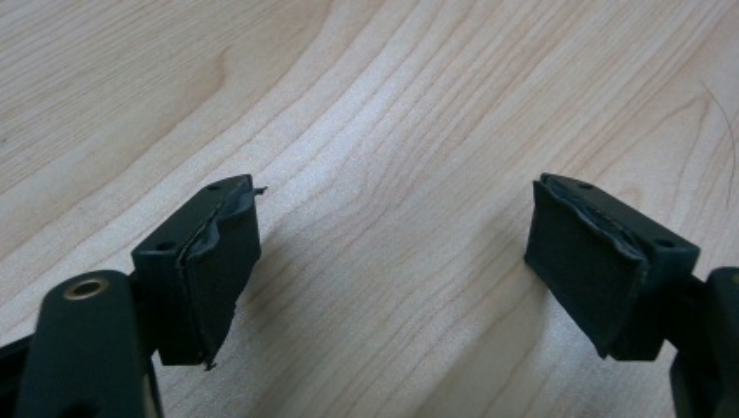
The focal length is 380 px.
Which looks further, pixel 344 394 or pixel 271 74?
pixel 271 74

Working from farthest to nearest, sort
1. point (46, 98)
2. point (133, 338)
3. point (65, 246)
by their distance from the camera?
point (46, 98), point (65, 246), point (133, 338)

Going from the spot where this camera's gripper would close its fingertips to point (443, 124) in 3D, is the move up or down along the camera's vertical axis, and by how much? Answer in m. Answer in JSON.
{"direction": "up", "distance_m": 0.029}

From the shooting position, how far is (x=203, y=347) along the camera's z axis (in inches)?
2.67

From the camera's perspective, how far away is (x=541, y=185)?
0.086 metres

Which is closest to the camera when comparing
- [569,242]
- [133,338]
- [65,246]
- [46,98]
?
[133,338]

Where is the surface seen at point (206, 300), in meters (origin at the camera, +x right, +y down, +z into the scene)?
(-0.029, 0.016, 0.068)

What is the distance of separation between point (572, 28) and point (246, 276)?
14.2 centimetres

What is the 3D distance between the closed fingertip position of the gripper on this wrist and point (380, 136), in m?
0.027

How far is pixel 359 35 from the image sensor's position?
5.40 inches

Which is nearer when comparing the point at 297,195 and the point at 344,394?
the point at 344,394

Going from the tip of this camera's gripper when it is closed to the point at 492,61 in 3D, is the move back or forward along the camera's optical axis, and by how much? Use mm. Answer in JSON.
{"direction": "forward", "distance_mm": 21}

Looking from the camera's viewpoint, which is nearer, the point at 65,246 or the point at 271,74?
the point at 65,246

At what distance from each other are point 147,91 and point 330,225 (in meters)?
0.080

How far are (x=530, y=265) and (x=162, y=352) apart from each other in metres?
0.088

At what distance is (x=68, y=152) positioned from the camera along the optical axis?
116 millimetres

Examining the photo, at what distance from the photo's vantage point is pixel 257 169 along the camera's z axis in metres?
0.114

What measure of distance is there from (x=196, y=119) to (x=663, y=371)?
147 millimetres

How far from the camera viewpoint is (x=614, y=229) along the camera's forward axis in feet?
0.228

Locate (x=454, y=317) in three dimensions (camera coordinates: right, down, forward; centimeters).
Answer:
(2.2, 2.8, 9.6)

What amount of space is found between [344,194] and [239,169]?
0.108 ft

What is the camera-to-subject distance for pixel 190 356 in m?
0.067

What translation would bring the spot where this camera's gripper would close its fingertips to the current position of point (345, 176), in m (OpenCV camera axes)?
(-0.017, -0.012, 0.001)

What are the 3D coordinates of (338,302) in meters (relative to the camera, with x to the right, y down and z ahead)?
(-0.008, 0.024, 0.098)

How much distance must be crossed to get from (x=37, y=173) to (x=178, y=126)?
4.2cm

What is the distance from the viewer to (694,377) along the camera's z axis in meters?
0.060

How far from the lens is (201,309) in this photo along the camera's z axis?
0.066m
